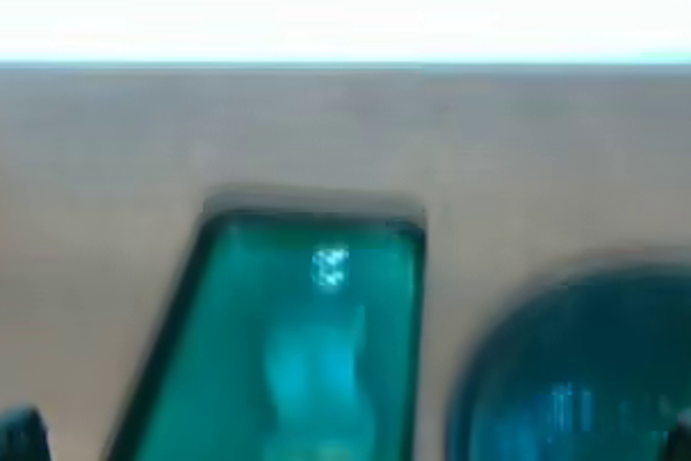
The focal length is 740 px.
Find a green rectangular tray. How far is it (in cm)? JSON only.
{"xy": [265, 427], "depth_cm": 50.4}
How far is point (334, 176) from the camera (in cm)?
71.6
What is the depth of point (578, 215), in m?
0.664
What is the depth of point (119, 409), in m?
0.520
